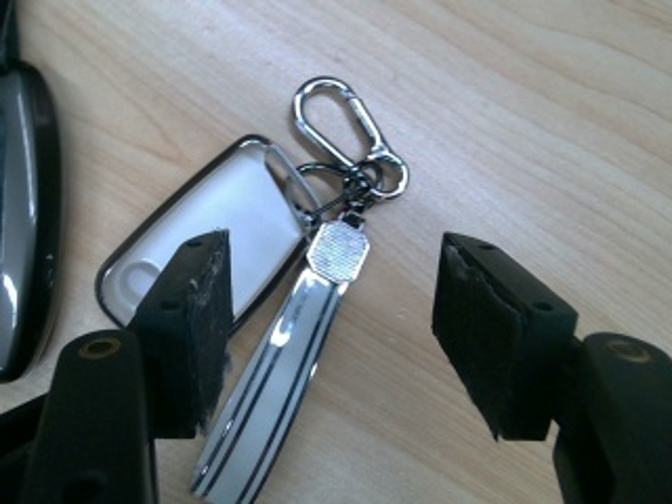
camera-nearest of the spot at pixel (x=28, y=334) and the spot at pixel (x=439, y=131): The spot at pixel (x=28, y=334).
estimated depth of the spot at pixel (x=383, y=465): 6 in.
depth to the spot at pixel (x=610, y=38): 7 in.
